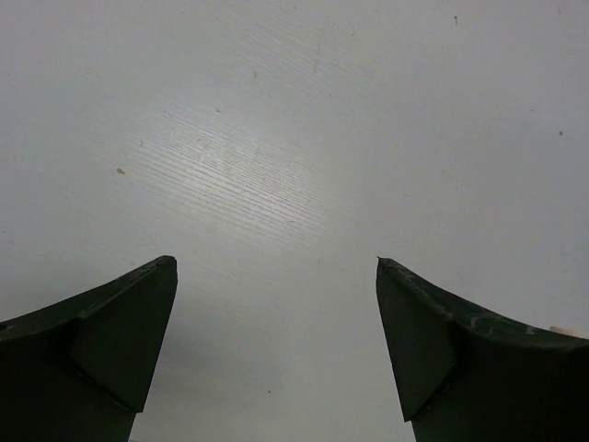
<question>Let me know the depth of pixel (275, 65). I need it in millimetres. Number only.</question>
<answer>350</answer>
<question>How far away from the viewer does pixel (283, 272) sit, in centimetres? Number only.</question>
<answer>34.7</answer>
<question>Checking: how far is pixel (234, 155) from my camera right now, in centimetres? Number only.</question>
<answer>33.6</answer>
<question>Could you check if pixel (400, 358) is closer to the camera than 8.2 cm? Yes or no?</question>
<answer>no</answer>
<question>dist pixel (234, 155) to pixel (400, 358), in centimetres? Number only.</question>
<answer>25.9</answer>
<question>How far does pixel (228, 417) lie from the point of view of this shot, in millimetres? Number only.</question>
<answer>326</answer>
